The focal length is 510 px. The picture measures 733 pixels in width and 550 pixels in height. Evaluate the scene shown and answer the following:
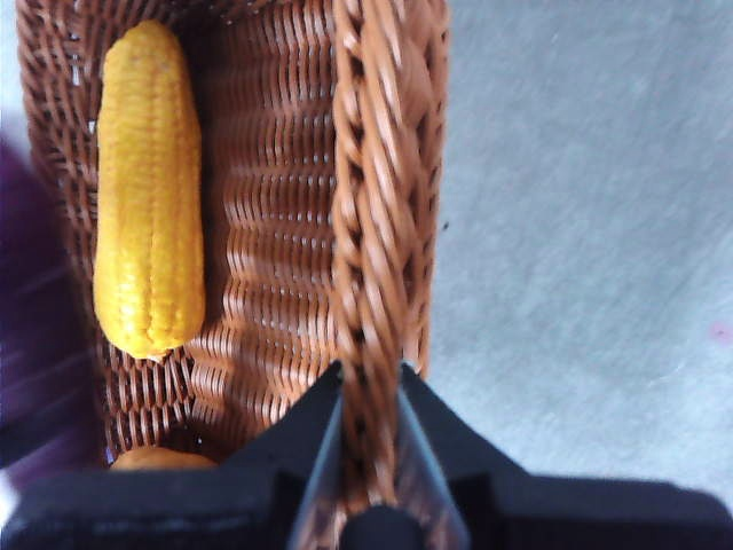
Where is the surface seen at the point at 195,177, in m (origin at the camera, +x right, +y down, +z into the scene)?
(-0.074, -0.040, 0.213)

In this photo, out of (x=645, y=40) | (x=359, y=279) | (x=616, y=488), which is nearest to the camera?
(x=616, y=488)

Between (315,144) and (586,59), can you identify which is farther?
(586,59)

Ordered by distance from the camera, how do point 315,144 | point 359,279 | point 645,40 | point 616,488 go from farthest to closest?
1. point 645,40
2. point 315,144
3. point 359,279
4. point 616,488

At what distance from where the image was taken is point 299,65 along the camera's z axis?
186 millimetres

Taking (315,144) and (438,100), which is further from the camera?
(315,144)

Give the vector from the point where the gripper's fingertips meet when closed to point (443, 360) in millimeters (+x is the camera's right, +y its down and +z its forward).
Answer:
(44, 30, 198)

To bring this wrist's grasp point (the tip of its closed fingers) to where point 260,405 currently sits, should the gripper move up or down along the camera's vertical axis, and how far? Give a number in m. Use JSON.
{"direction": "down", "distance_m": 0.026}

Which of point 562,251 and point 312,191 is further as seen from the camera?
point 562,251

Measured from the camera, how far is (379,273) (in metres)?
0.11

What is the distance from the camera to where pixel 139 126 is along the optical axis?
198mm

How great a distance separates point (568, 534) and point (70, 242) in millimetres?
248

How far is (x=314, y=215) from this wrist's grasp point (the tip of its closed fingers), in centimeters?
7.1

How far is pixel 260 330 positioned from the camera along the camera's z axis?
0.667 ft

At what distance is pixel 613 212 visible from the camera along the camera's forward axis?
0.968 ft

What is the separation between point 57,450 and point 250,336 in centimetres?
11.6

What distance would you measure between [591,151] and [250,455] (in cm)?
27.6

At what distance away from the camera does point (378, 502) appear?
0.11m

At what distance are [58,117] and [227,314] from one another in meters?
0.12

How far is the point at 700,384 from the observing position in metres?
0.29

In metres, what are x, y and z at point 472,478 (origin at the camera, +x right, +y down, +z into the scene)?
(0.012, 0.025, 0.064)

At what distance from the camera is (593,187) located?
0.30 meters

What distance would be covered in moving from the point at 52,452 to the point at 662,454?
1.039 ft

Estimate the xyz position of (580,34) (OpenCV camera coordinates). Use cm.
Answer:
(11.7, -13.6, 29.6)

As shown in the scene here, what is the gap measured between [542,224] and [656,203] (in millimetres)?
61

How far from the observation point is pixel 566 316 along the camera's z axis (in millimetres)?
306

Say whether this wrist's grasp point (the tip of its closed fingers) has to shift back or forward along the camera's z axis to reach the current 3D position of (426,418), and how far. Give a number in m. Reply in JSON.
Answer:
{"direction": "back", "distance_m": 0.035}
